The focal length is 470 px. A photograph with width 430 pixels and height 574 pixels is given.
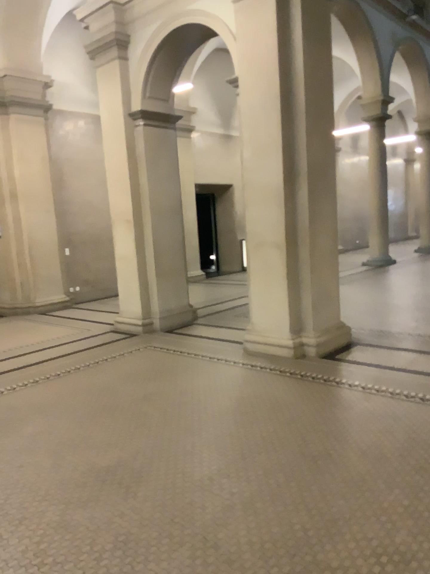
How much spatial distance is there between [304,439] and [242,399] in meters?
0.92

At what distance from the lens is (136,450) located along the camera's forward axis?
3250 millimetres

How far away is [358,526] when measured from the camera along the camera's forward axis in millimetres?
2316

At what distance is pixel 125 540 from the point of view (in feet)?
7.64

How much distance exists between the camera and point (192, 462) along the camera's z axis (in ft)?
10.0

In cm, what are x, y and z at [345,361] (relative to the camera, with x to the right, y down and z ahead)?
(137, 84, 488)

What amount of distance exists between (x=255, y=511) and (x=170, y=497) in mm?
503

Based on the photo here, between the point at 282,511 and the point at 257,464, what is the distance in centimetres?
50

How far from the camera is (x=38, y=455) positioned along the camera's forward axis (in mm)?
3293

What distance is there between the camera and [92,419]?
3.83 metres

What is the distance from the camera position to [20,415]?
4.01 meters

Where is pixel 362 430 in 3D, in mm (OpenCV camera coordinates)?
(1059, 1065, 3324)

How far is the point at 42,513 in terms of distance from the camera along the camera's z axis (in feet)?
8.55

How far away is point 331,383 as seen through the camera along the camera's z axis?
436cm

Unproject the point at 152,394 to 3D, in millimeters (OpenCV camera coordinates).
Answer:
(-570, 1050, 4312)
